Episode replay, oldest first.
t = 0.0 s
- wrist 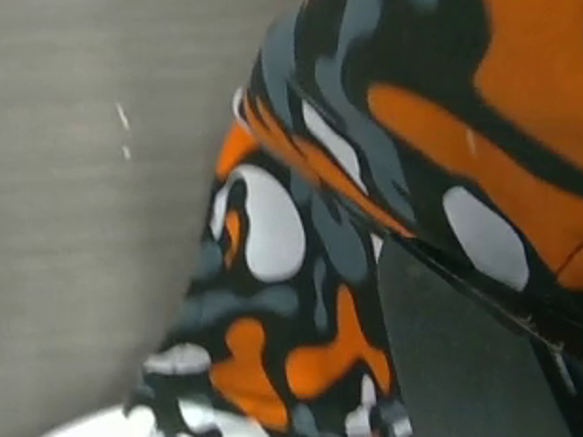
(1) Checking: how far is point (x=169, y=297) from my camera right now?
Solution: 324 millimeters
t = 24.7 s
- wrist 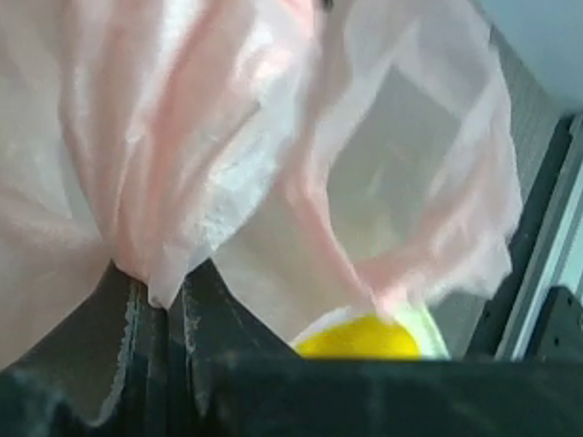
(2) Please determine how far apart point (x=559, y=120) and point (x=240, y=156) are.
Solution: 690 millimeters
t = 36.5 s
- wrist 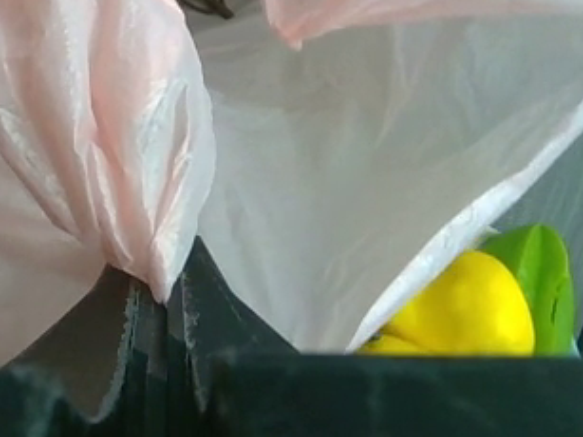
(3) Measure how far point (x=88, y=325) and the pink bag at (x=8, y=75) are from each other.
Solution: 51 millimeters
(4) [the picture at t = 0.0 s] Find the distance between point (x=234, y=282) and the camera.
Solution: 310 millimeters
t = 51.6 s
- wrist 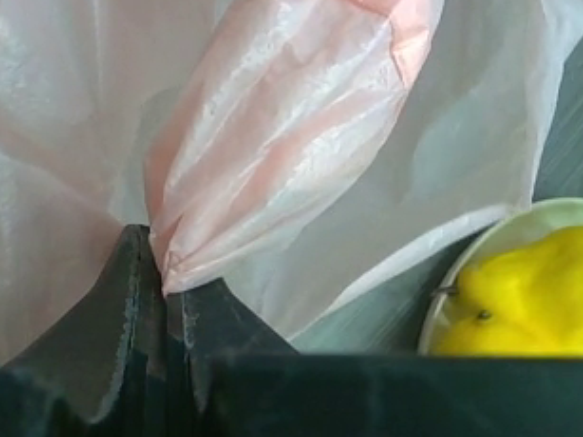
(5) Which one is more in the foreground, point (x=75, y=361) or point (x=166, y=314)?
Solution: Point (x=75, y=361)
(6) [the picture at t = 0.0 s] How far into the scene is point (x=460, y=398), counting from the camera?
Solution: 116 millimeters
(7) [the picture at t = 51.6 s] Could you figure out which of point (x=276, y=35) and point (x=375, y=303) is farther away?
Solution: Point (x=375, y=303)
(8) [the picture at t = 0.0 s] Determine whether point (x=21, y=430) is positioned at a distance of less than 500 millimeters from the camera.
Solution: Yes
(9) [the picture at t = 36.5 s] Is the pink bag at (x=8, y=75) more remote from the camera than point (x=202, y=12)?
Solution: No
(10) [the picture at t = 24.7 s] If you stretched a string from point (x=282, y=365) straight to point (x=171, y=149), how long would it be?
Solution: 76 millimeters
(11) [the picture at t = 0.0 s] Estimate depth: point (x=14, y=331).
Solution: 310 millimeters
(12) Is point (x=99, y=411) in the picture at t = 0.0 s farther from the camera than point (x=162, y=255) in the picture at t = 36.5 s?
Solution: Yes
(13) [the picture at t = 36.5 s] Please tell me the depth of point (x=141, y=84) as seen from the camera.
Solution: 117 millimeters
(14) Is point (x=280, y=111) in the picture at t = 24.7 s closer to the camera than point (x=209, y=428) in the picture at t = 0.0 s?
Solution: Yes
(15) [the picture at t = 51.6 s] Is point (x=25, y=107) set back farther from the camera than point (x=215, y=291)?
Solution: Yes
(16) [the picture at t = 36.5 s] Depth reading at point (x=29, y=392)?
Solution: 35 millimeters
